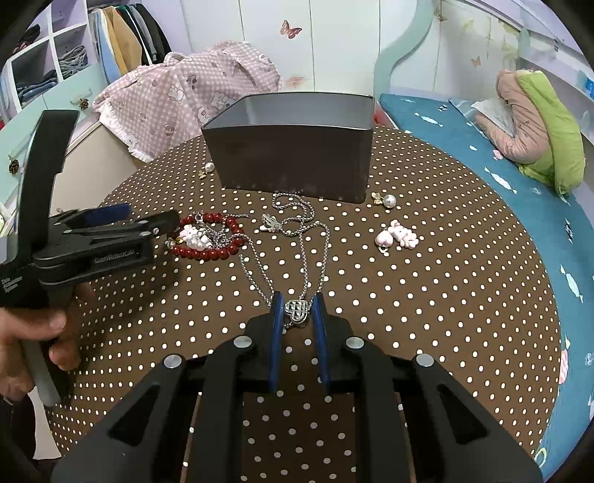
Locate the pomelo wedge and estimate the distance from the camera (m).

No pomelo wedge in view, so I can't say.

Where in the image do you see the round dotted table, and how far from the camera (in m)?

[446, 297], 0.13 metres

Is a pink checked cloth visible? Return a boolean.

true

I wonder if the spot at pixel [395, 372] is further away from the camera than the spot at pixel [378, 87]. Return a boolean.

false

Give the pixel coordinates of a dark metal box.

[293, 148]

